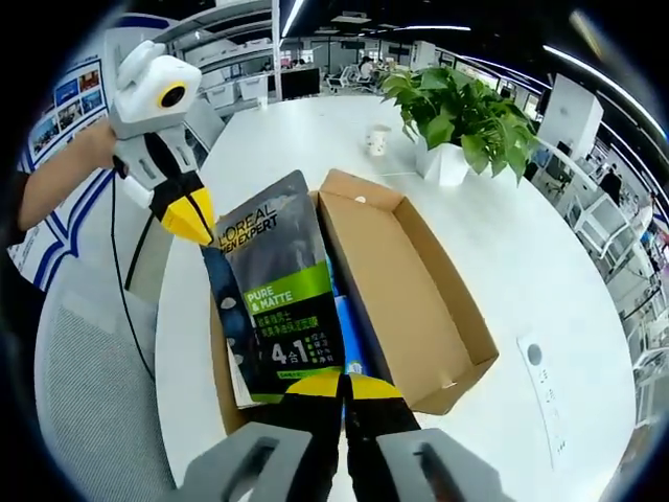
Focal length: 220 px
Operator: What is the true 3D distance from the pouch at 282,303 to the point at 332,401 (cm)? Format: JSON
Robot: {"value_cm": 8.3}
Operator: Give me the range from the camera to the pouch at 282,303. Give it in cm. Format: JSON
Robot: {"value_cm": 14.5}
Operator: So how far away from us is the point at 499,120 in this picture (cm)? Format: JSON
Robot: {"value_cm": 26.8}
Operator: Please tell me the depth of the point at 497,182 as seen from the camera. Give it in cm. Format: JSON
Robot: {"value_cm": 55.1}
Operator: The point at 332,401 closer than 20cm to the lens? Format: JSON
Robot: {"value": true}
